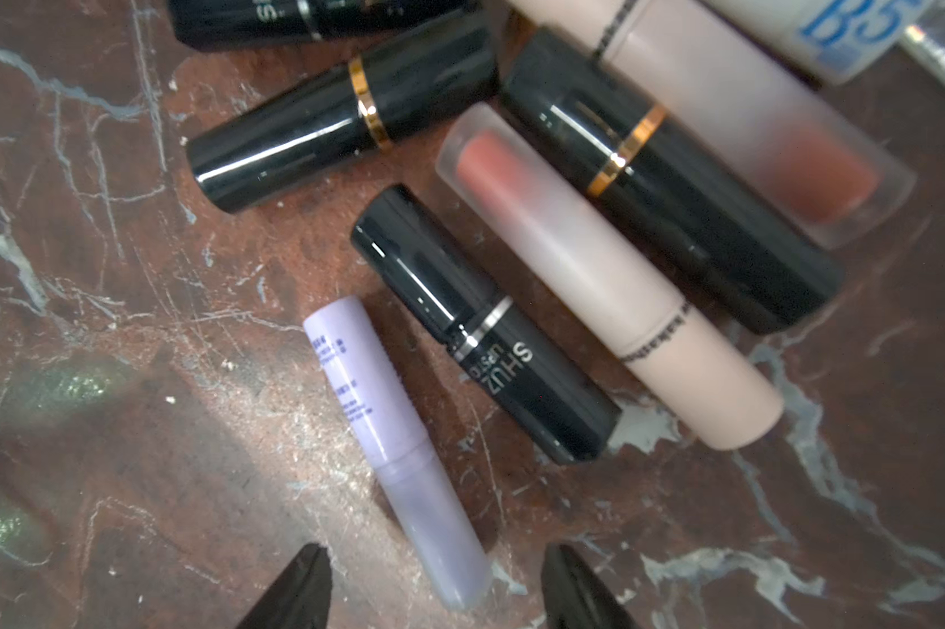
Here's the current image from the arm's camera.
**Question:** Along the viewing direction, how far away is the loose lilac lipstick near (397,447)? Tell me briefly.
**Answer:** The camera is separated from the loose lilac lipstick near (397,447) by 98 mm.

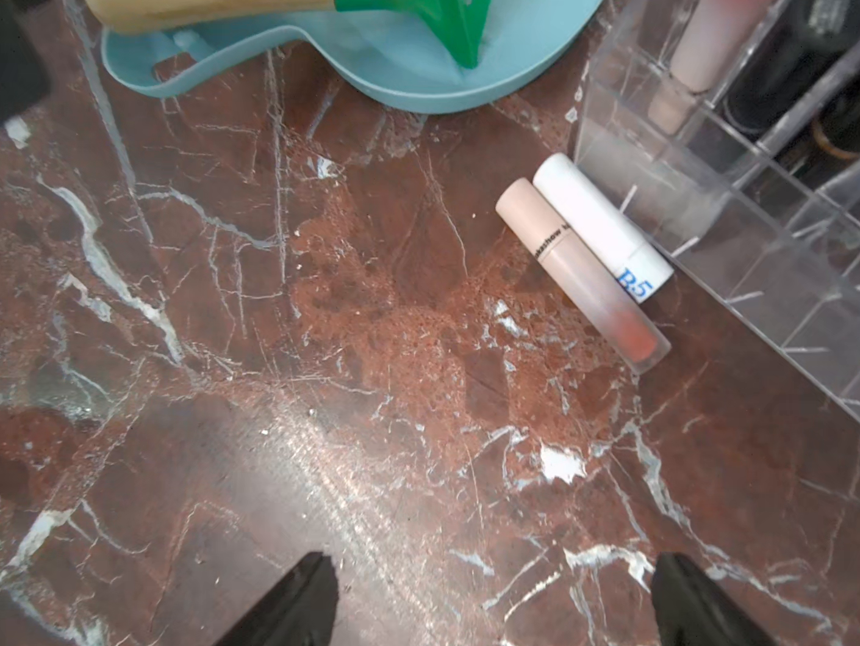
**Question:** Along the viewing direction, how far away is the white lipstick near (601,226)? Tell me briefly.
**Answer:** The camera is separated from the white lipstick near (601,226) by 170 mm.

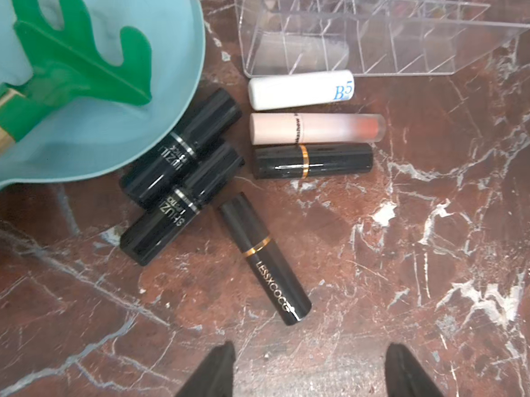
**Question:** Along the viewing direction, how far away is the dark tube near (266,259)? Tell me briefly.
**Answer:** The camera is separated from the dark tube near (266,259) by 175 mm.

